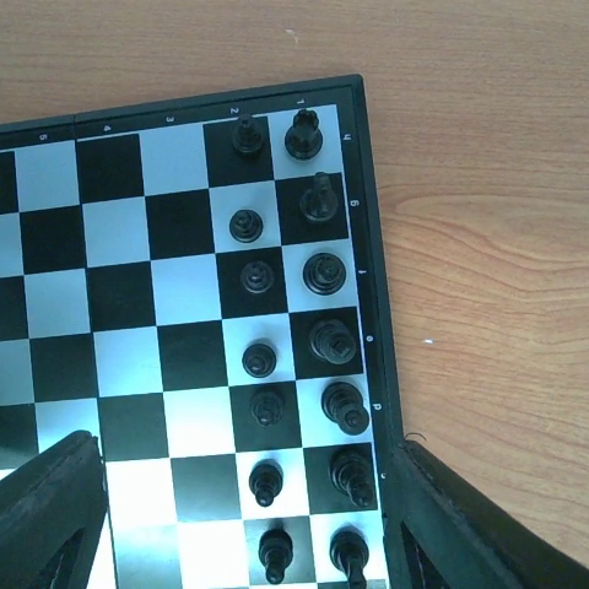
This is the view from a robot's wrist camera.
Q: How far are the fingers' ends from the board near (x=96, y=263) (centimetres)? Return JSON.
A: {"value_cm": 16.4}
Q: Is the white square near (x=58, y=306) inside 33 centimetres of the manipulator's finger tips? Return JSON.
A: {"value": true}
